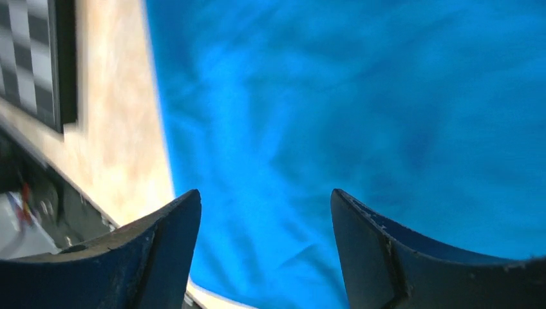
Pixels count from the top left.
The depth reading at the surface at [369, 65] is 160mm.
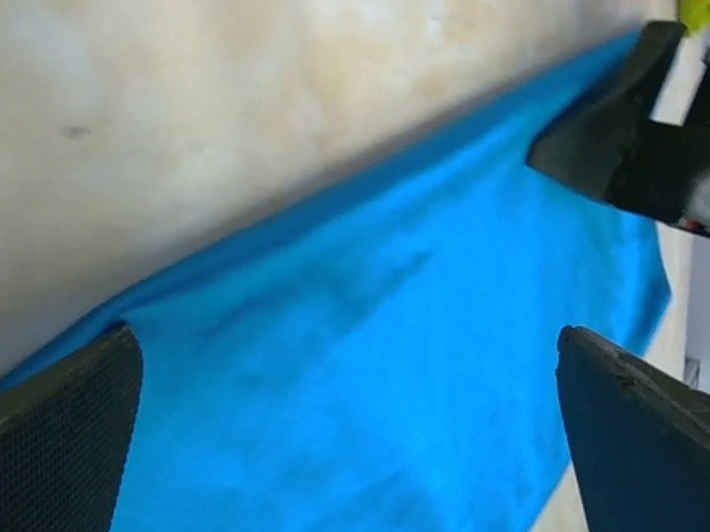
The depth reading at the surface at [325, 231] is 206mm.
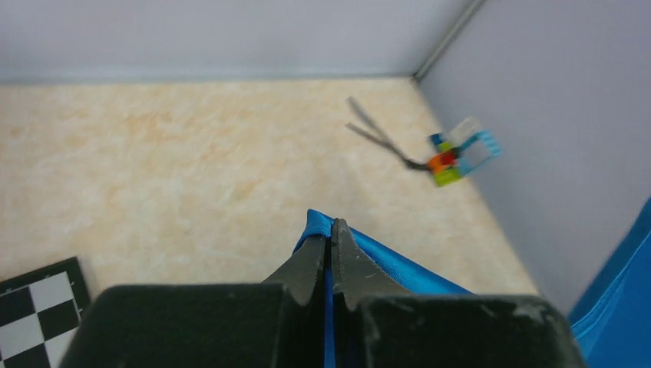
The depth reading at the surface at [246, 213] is 555mm.
